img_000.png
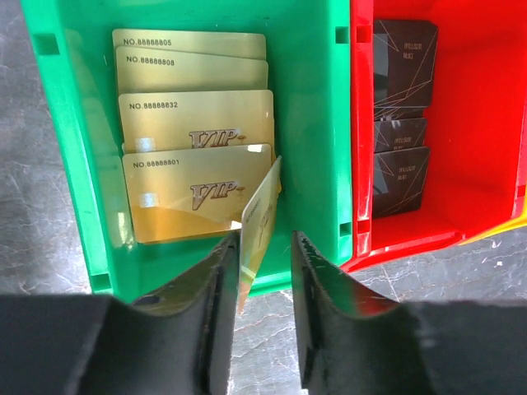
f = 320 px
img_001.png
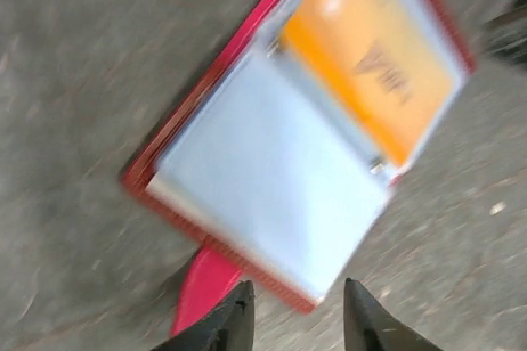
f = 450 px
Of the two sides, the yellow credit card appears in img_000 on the left.
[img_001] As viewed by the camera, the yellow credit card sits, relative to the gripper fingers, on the right.
